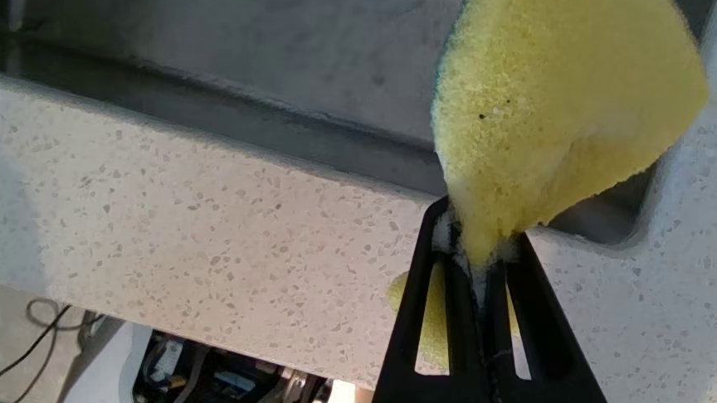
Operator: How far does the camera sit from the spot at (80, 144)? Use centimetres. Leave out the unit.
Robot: 28.1
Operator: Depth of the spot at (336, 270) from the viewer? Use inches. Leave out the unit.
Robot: 10.5
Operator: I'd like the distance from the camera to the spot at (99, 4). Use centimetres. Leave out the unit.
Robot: 47.8
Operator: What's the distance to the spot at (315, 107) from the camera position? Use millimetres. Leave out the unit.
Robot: 462
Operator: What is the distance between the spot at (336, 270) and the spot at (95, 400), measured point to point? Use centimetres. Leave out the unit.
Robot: 107.6
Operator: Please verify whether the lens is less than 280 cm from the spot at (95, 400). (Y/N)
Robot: Y.
